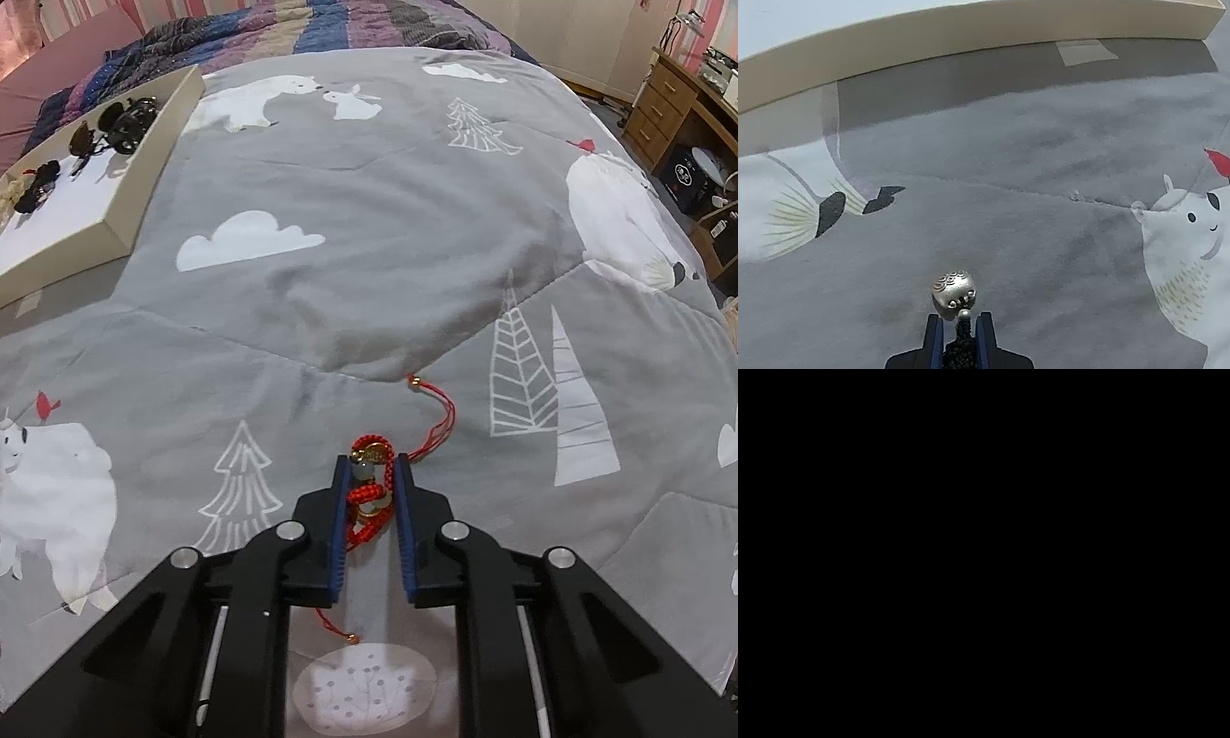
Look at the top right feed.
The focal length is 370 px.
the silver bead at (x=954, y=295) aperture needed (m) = 0.017
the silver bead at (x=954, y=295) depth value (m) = 0.132
